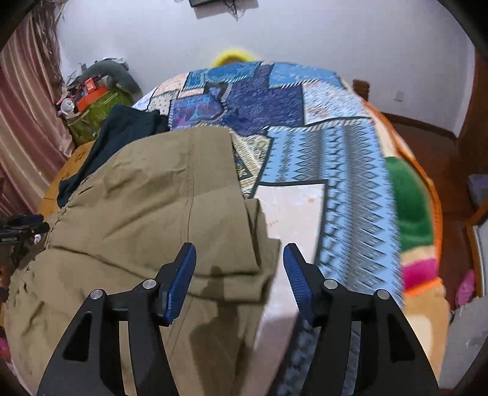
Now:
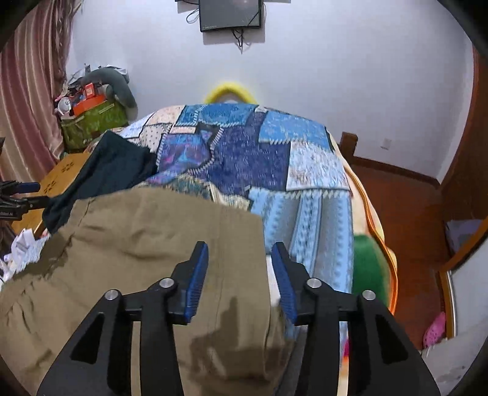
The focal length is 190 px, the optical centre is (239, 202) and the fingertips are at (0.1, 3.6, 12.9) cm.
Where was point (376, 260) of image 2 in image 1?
[413, 181]
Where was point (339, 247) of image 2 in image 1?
[372, 168]
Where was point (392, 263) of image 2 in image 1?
[429, 185]
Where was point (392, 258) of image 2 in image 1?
[428, 180]
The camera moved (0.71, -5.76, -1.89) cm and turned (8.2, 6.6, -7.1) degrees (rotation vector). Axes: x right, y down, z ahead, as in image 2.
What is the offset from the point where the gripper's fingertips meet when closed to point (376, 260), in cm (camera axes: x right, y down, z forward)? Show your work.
In image 1: (413, 181)
Lens distortion: too large to triangulate
Depth by eye ≈ 20.3 cm
Right of the camera ≈ 19.1 cm
Down from the camera ≈ 8.2 cm
Offset = (right, down, depth) - fingertips = (19.1, 8.2, 20.3) - (0.1, 3.6, 12.9) = (19.0, 4.6, 7.4) cm
Between the fingers? no
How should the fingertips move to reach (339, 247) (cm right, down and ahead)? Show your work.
In image 1: (372, 168)
Lens distortion: too large to triangulate
Depth by eye ≈ 23.2 cm
Right of the camera ≈ 14.0 cm
Down from the camera ≈ 6.3 cm
Offset = (right, down, depth) - fingertips = (14.0, 6.3, 23.2) - (0.1, 3.6, 12.9) = (13.9, 2.7, 10.3) cm
Between the fingers? no
